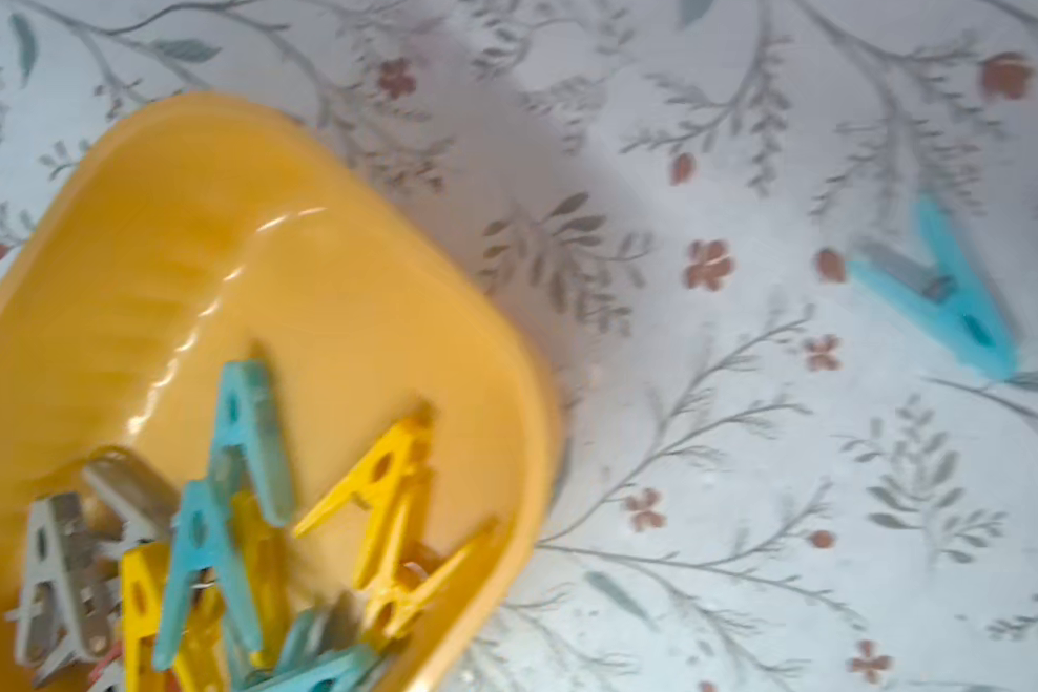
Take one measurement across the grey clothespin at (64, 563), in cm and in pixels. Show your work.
Actual size: about 5.2 cm
Endpoints: (64, 494), (64, 637)
Size in pixels = 637 - 494 = 143 px
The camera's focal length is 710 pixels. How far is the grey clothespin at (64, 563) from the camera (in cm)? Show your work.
Depth = focal length * actual size / size in pixels = 710 * 5.2 / 143 = 25.8 cm
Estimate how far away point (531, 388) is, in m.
0.176
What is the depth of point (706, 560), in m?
0.235
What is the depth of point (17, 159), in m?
0.282
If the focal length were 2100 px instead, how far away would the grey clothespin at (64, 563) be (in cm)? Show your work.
Depth = focal length * actual size / size in pixels = 2100 * 5.2 / 143 = 76.4 cm
